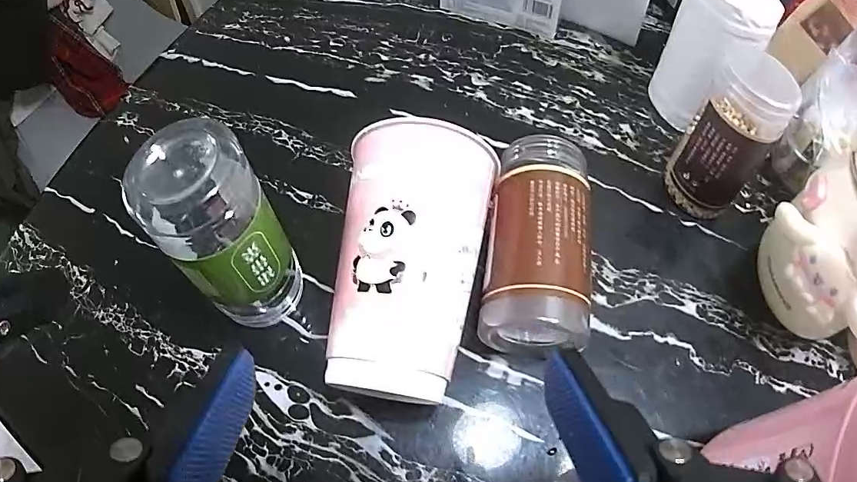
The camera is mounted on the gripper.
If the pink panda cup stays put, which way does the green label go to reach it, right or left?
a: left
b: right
b

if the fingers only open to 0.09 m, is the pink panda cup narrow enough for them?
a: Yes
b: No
a

